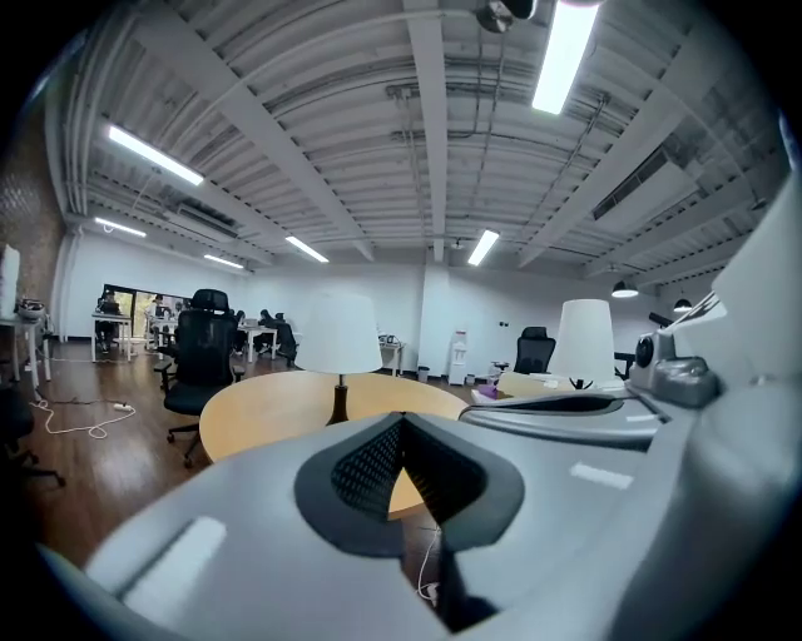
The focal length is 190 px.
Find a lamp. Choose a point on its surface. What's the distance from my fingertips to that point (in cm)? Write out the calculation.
Where the fingertips would meet: at (412, 405), depth ≈ 11.0 cm
Lamp: at (338, 336), depth ≈ 38.3 cm
Ahead = object depth - fingertip depth = 38.3 - 11.0 = 27.3 cm
Right of the fingertips ≈ -13.4 cm
Down from the fingertips ≈ -1.7 cm
Distance = √(ahead² + right² + down²) = √(27.3² + (-13.4)² + (-1.7)²) = 30.5 cm
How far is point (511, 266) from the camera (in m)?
3.943
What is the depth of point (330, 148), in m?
1.654
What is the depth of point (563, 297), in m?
3.651
